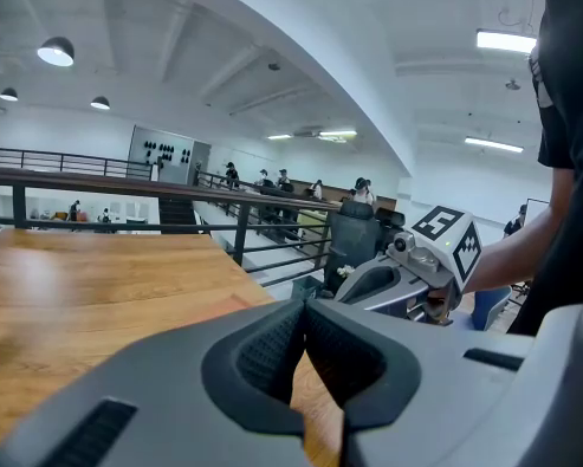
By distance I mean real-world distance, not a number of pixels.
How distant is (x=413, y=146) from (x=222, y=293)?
5.800 metres

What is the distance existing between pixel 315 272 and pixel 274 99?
504.0 centimetres

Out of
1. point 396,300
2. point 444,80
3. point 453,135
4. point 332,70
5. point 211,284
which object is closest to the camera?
point 396,300

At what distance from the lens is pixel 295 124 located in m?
5.891

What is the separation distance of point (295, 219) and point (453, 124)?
194.73 inches

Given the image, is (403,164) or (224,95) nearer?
(403,164)

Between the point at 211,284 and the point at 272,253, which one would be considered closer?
the point at 211,284

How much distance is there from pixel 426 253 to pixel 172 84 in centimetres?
785.9

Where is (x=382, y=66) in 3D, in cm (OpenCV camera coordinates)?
(146.7, -271.8, 197.5)

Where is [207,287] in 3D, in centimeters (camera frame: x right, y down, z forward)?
(-27.9, 18.4, 56.7)

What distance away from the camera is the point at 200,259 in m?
0.717

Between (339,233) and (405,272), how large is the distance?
1667 mm

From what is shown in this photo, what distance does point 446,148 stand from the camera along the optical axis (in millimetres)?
3930

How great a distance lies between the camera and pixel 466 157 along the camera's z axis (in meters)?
3.570

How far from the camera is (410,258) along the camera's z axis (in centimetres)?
19.0

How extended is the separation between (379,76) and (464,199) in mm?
4429

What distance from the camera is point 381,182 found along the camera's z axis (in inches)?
216.13

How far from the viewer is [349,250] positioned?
182.5cm

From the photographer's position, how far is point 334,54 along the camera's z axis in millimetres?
1296

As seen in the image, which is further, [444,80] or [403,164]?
[403,164]

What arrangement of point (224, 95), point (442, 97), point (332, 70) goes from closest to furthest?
point (332, 70), point (442, 97), point (224, 95)

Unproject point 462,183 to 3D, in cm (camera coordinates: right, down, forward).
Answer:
(503.0, -135.1, 380.2)

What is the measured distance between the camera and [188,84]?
4.366m
